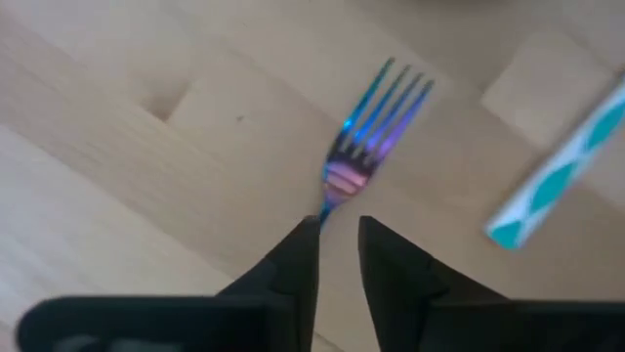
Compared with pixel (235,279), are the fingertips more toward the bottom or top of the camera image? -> top
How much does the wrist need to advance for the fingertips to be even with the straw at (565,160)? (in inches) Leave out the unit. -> 1.3
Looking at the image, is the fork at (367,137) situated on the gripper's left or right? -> right
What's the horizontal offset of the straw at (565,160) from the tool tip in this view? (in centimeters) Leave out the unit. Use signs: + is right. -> +9.9
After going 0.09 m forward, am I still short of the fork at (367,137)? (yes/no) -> no
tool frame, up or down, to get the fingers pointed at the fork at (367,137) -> up
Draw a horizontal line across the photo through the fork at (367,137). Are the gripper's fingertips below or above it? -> below
